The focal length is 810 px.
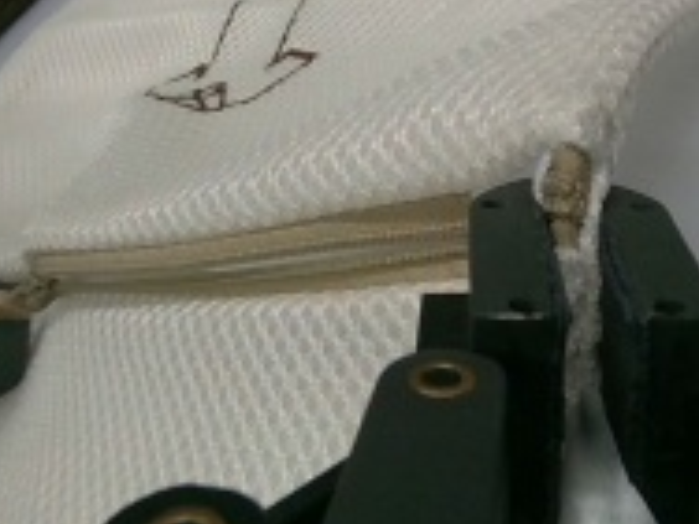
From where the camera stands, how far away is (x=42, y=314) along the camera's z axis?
0.220 meters

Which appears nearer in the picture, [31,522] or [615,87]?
[615,87]

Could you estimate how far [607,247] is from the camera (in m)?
0.090

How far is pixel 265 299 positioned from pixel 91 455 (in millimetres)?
54

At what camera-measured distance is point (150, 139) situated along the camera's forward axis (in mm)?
278

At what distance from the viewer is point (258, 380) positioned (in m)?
0.164

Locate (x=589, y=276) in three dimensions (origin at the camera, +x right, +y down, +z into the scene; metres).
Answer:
(0.029, 0.002, 0.095)

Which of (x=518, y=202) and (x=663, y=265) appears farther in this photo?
(x=518, y=202)

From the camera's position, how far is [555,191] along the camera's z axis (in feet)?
0.354

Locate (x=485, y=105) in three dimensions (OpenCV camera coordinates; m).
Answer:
(0.023, -0.027, 0.136)

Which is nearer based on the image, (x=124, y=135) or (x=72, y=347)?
(x=72, y=347)

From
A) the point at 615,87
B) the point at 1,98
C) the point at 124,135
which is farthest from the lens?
the point at 1,98

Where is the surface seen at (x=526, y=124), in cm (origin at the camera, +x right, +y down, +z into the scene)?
(2.8, -2.2, 12.3)

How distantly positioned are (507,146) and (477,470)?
2.94 inches

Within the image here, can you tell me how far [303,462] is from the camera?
0.143 m

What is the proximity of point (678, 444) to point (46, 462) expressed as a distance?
0.517ft

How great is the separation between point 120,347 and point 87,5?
22.1cm

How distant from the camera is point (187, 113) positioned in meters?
0.278

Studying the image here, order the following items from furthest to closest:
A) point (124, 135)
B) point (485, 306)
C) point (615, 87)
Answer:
point (124, 135) → point (615, 87) → point (485, 306)

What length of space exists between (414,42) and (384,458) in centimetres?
19.6

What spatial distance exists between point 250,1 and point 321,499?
26.4 cm

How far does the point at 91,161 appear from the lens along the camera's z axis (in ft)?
0.932

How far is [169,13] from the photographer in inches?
12.47
